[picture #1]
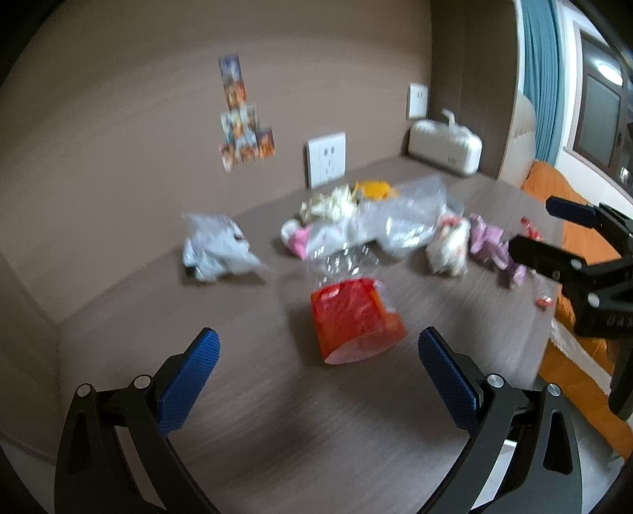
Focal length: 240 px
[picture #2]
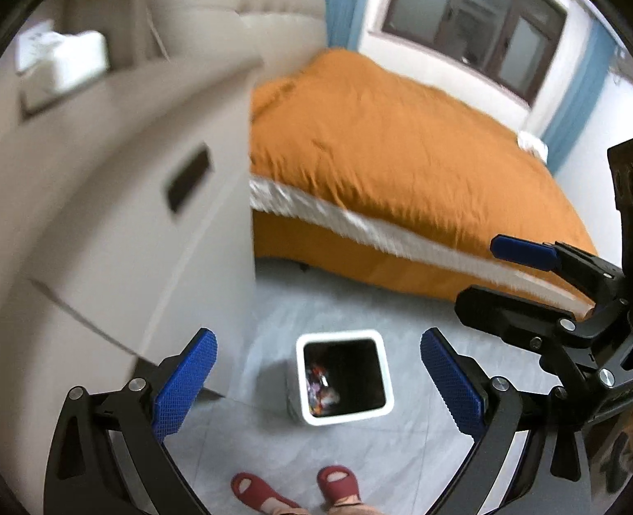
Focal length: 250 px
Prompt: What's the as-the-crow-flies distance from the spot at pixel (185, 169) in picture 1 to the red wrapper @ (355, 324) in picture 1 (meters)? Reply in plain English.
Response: approx 0.279 m

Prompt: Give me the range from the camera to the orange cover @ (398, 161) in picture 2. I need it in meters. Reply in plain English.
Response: About 0.647 m from the camera.

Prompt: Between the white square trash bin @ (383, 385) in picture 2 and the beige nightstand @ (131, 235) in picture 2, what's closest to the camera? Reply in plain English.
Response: The beige nightstand sits closer.

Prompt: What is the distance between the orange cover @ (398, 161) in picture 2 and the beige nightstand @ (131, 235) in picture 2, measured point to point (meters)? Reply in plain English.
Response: 0.664 m or so.

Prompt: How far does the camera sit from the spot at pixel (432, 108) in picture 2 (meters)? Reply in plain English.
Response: Roughly 1.063 m.

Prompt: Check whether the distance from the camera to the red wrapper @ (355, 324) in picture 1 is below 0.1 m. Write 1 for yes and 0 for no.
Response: 0

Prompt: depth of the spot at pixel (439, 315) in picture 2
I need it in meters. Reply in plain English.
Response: Roughly 0.979 m from the viewpoint.

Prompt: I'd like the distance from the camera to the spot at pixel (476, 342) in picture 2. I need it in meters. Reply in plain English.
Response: About 0.913 m from the camera.

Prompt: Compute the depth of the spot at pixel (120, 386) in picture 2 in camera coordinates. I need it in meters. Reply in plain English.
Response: The camera is 0.154 m from the spot at pixel (120, 386) in picture 2.

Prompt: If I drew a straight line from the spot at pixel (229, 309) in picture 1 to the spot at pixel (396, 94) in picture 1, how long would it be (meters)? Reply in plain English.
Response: Looks like 0.522 m.

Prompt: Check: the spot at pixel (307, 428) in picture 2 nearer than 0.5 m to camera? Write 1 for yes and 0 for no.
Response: 0

